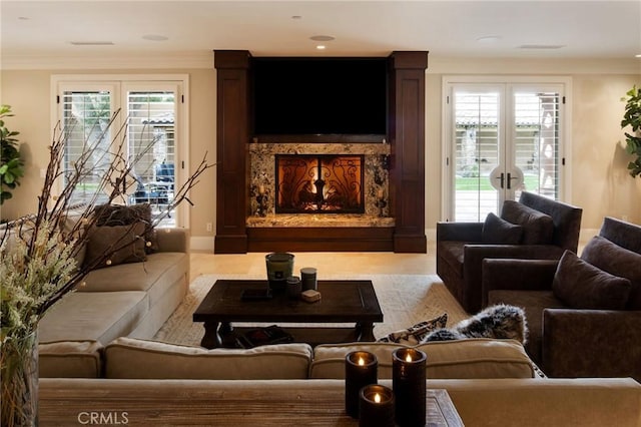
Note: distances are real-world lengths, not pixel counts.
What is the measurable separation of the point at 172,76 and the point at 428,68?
11.7ft

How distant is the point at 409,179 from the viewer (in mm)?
6750

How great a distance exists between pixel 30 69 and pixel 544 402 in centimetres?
779

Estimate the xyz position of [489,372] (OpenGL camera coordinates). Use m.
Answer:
(0.45, -0.42, -1.33)

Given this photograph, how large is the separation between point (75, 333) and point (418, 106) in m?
5.27

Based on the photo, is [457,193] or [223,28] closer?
[223,28]

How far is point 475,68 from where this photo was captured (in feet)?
23.3

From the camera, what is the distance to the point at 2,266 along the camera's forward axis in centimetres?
89

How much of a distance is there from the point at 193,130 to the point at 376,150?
8.39ft

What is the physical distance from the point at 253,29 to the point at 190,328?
3.34 meters

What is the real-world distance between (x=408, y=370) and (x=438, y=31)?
17.0 feet

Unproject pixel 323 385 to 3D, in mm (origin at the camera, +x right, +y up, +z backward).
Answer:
(6, -433, -1258)

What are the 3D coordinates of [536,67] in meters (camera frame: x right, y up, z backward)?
(3.09, 2.08, -7.14)

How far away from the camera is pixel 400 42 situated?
611 centimetres

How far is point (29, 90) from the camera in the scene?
7039 mm

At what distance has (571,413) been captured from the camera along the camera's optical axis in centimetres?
125

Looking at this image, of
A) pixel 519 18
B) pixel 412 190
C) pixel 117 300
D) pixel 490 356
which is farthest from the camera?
pixel 412 190

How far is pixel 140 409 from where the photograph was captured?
115 cm

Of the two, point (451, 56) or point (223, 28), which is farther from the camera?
point (451, 56)

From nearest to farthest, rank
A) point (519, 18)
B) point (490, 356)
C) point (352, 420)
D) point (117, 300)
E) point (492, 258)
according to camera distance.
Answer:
point (352, 420) < point (490, 356) < point (117, 300) < point (492, 258) < point (519, 18)

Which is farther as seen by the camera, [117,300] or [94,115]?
[94,115]

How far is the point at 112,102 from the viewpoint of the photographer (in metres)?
6.89

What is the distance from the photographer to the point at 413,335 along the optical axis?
180 centimetres
